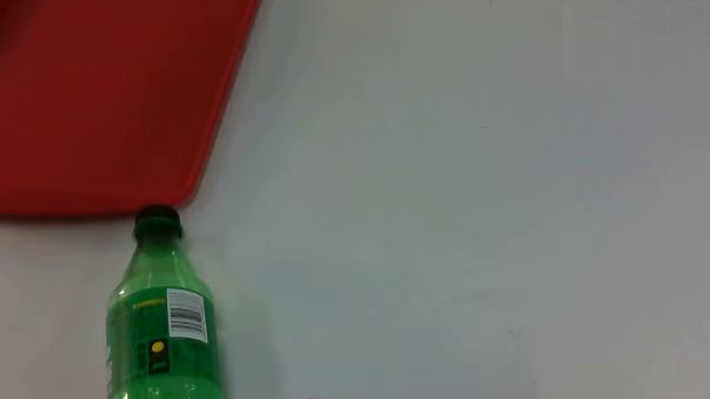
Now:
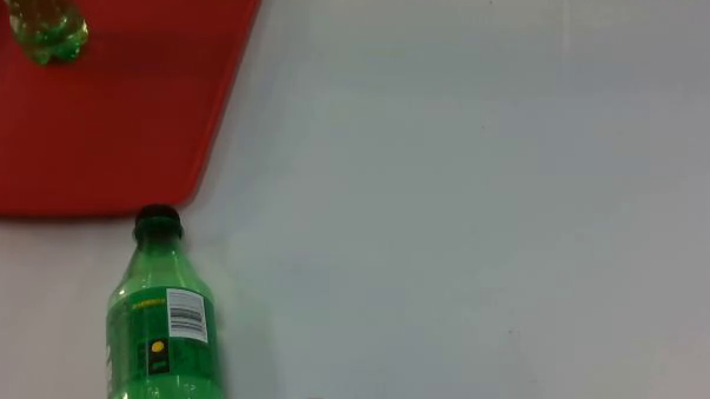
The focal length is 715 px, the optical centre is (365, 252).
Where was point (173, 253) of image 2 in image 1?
[173, 253]
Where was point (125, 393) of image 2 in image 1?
[125, 393]
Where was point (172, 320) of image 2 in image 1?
[172, 320]
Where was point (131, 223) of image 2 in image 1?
[131, 222]
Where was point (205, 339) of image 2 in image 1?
[205, 339]
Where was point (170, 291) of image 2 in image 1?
[170, 291]
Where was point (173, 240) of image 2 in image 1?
[173, 240]
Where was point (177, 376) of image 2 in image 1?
[177, 376]
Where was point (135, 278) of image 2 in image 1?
[136, 278]
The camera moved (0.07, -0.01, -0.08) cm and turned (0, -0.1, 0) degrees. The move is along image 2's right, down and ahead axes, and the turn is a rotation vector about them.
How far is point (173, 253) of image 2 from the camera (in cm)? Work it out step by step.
Match in image 1: (173, 253)
Lens distortion: small
Corrected for the turn = (173, 253) rotated by (0, 0.1, 0) degrees = (174, 253)
Shift in x = 174 − 173 = 1 px, too small to triangulate
Depth ≈ 44.4 cm
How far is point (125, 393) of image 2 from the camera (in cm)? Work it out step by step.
Match in image 1: (125, 393)
Lens distortion: small
Corrected for the turn = (125, 393) rotated by (0, 0.1, 0) degrees = (126, 393)
Shift in x = 126 − 125 = 1 px, too small to triangulate
Depth ≈ 37.1 cm
